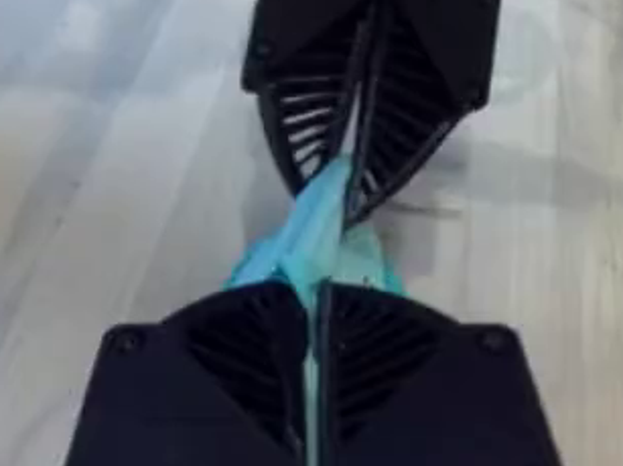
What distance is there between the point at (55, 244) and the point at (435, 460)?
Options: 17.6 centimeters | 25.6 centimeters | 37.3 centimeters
25.6 centimeters

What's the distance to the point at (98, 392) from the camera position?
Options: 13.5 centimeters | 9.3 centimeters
13.5 centimeters

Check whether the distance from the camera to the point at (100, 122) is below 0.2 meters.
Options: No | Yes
No

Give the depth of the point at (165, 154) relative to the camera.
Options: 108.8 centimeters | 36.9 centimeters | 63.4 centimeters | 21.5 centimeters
36.9 centimeters

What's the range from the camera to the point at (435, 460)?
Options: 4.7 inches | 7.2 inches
4.7 inches

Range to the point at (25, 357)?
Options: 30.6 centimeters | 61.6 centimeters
30.6 centimeters

